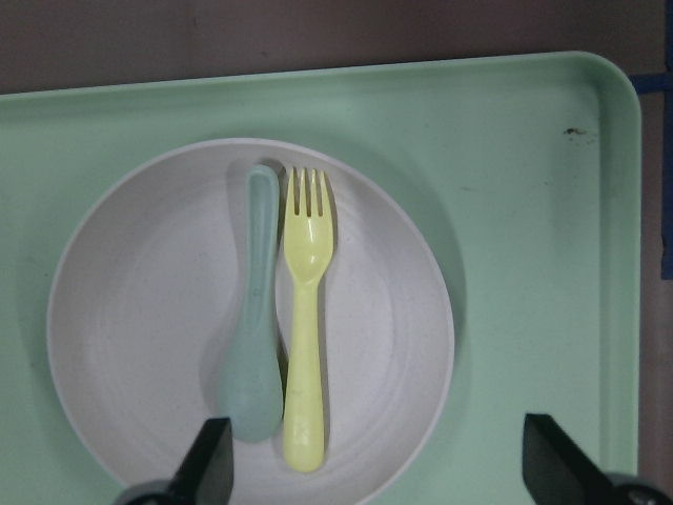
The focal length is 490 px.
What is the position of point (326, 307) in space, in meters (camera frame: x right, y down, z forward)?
(-0.006, 0.028, 0.260)

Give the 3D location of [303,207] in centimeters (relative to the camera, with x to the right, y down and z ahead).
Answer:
(-1.7, -2.3, 24.3)

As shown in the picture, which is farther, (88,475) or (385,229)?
(88,475)

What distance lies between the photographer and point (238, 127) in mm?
251

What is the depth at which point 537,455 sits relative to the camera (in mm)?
134

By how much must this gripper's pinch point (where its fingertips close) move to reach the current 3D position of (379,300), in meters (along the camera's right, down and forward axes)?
(0.010, -0.033, 0.099)

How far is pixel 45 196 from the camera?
0.835ft

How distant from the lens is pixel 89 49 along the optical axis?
0.246 metres

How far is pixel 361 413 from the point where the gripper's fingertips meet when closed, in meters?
0.113

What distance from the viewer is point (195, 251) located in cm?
25.6

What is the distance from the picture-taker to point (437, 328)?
0.836 ft

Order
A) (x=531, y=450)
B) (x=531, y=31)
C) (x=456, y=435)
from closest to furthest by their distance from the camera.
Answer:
(x=531, y=450) → (x=531, y=31) → (x=456, y=435)

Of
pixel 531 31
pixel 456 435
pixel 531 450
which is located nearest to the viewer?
pixel 531 450

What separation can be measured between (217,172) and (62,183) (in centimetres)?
8.4

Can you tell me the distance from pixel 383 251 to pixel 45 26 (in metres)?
0.205

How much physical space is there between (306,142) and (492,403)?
0.570 feet

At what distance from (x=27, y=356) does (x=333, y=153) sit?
0.199 m

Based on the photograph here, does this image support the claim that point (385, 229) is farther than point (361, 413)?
No

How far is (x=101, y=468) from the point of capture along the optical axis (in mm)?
274

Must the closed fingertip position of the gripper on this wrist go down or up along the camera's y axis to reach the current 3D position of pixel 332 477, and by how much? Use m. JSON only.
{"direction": "down", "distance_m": 0.067}

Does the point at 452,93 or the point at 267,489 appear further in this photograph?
the point at 267,489

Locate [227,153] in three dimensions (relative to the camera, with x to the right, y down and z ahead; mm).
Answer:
(-53, -48, 234)

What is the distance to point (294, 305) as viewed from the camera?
0.252 m

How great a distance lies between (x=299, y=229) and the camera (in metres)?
0.245

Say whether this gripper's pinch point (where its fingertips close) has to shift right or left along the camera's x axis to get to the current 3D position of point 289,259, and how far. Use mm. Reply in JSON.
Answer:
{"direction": "left", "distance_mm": 37}

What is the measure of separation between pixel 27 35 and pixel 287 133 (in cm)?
14.0

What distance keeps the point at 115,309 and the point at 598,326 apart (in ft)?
0.846
